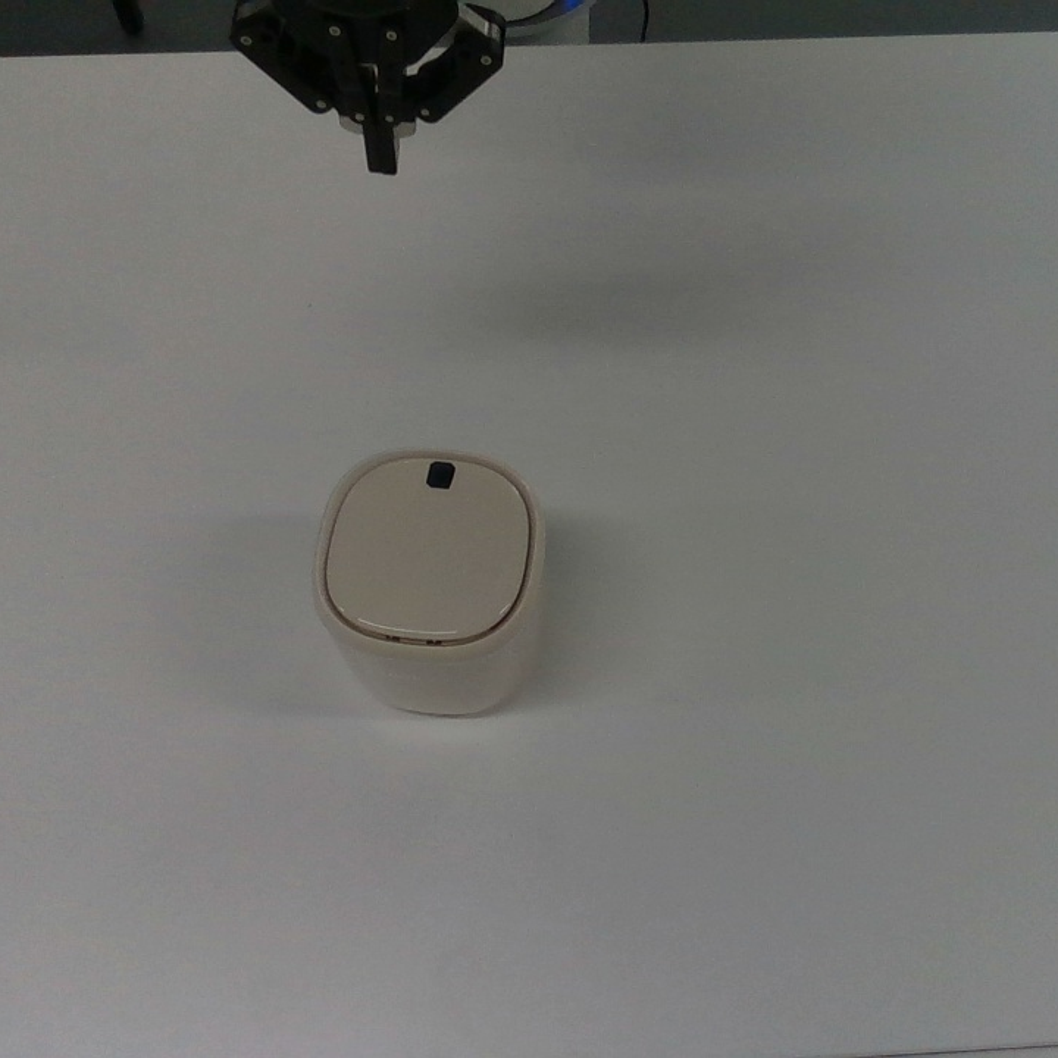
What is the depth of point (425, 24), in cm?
58.9
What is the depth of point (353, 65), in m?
0.604
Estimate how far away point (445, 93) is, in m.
0.624
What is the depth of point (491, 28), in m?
0.606
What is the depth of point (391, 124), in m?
0.644
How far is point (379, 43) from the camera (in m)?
0.588
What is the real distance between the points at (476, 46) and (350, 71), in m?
0.060
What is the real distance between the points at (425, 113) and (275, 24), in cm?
7.9
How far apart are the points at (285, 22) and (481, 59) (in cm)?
9.1
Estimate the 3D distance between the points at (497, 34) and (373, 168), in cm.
10.6
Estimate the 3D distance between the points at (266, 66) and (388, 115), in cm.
6.0
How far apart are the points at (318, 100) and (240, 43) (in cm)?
4.6
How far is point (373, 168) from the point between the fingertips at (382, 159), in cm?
1.2
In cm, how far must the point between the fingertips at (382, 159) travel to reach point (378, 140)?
1.5
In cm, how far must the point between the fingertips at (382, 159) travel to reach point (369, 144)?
2.5
